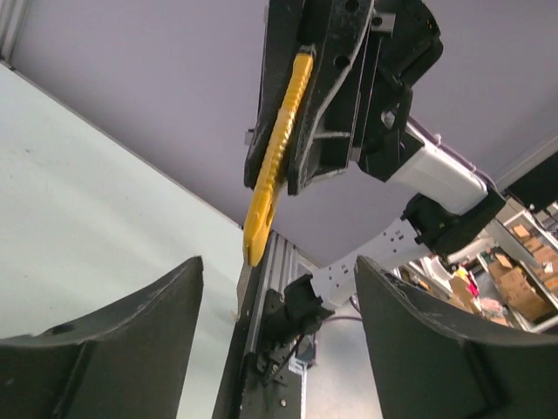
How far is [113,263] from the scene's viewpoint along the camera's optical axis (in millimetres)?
547

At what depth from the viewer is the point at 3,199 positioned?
497 mm

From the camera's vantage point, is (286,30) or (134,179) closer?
(286,30)

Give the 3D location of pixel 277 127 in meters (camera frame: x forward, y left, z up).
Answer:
(0.158, 0.002, 0.039)

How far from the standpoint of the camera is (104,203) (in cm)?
61.5

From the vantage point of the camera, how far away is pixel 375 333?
110 millimetres

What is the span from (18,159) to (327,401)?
0.69 metres

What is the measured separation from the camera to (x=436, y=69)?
0.69 meters

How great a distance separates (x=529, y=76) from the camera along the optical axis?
2.257 feet

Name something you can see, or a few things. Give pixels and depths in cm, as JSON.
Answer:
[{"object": "knife", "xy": [275, 157], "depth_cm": 14.9}, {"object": "corner post", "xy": [261, 287], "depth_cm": 74.5}]

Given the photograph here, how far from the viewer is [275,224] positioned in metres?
0.92

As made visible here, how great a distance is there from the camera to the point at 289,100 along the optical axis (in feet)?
0.54

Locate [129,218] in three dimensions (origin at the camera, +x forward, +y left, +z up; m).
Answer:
(0.632, 0.284, -0.012)

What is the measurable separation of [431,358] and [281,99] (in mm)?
138

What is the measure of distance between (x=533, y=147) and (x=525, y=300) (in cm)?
392.8

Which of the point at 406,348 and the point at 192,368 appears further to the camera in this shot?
the point at 192,368

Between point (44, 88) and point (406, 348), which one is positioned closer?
point (406, 348)

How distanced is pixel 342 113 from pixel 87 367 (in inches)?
7.37
